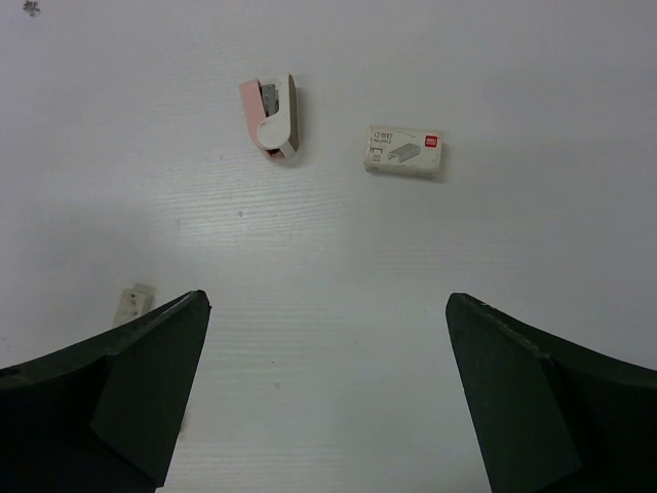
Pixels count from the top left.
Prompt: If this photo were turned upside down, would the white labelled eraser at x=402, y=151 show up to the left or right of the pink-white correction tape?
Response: Left.

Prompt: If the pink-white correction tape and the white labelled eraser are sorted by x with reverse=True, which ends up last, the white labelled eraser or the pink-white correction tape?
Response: The pink-white correction tape.

